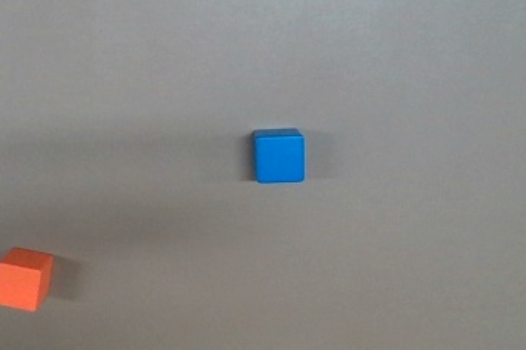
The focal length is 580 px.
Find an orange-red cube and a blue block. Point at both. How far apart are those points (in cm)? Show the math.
Orange-red cube: pixel (23, 273), depth: about 62.4 cm
Blue block: pixel (280, 147), depth: about 59.1 cm
Gap across the image: about 30.7 cm
Depth gap = 62.4 - 59.1 = 3.3 cm
Straight-line distance = sqrt(gap across the image^2 + depth gap^2) = sqrt(30.7^2 + 3.3^2) = 30.9 cm
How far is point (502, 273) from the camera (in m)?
0.663
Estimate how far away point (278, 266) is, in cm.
66.7
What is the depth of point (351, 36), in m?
0.615
